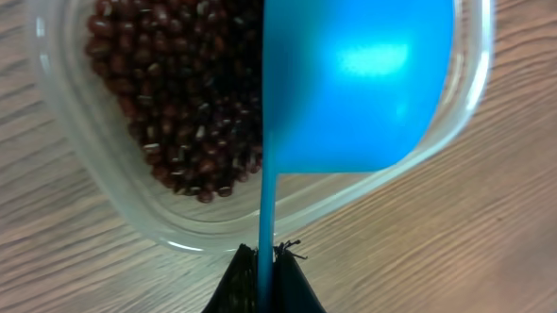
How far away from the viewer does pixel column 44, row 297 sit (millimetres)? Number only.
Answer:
170
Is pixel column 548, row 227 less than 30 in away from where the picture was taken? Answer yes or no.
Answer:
yes
